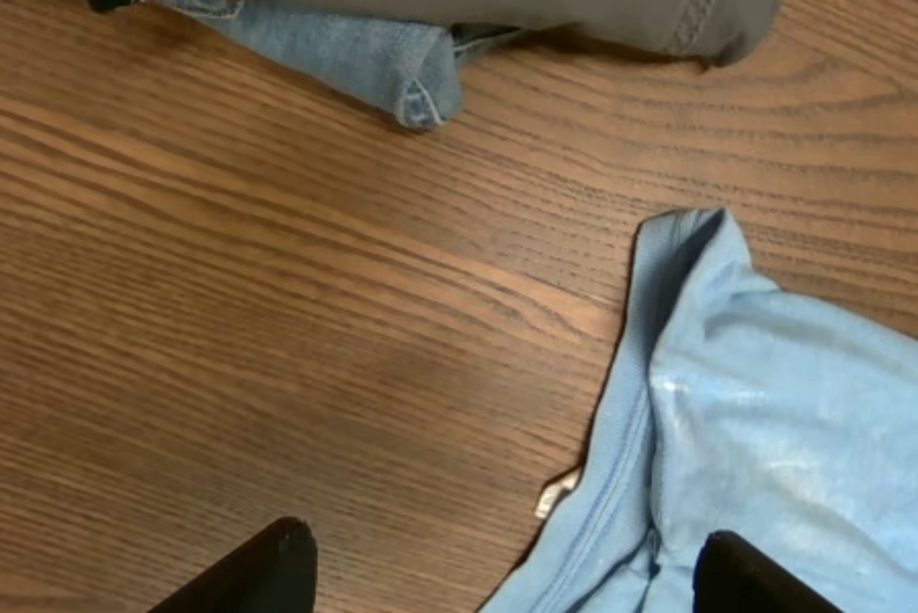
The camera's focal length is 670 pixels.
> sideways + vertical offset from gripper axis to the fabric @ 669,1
It's 2.0 in to the right and 2.8 in up in the gripper's frame.
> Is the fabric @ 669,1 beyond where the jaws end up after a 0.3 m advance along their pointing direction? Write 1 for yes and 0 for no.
0
